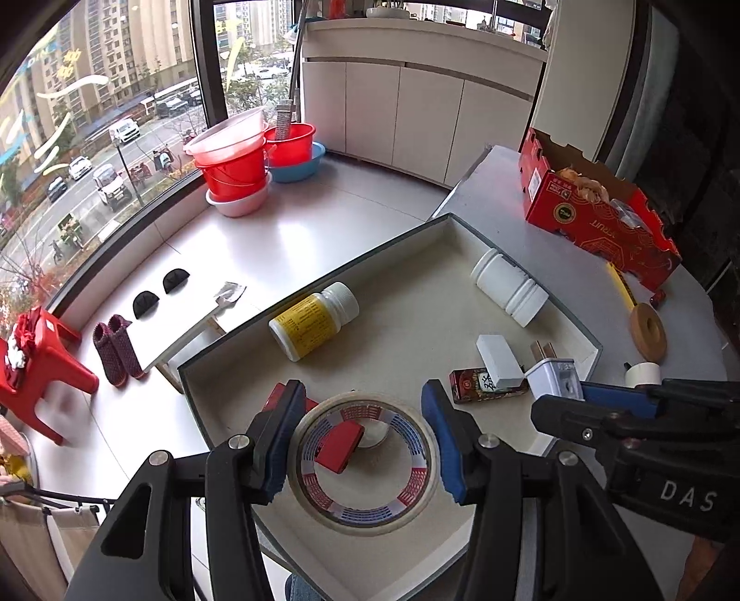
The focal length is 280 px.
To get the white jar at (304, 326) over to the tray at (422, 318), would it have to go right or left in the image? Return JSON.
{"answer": "right"}
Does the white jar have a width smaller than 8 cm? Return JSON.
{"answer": true}
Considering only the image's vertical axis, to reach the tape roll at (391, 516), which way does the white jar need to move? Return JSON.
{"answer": "down"}
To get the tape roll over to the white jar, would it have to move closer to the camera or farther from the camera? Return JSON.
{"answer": "farther"}
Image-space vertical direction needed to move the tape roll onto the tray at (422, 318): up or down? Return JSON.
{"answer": "up"}
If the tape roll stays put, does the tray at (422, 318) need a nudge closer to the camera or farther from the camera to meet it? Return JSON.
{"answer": "closer"}
